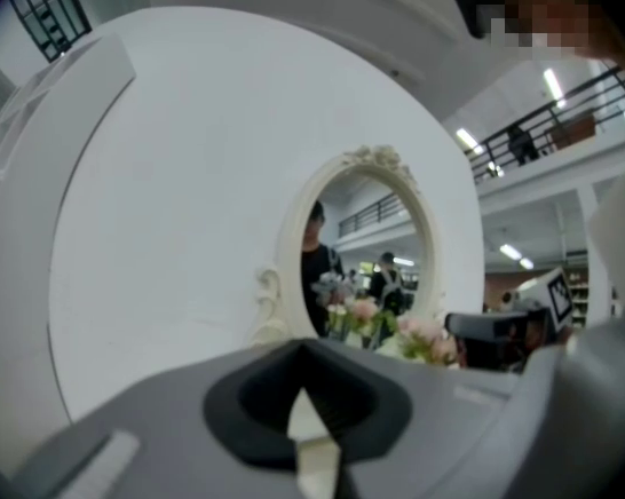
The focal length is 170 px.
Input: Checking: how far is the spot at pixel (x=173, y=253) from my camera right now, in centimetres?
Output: About 33.9 centimetres
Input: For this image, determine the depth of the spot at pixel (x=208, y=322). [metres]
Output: About 0.344 metres
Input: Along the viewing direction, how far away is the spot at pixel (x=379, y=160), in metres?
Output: About 0.487 metres
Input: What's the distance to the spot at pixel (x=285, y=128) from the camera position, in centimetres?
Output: About 45.5 centimetres
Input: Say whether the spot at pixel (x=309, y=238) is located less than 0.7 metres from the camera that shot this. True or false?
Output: True
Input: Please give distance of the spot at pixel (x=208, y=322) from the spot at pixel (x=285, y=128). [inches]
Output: About 22.5 inches
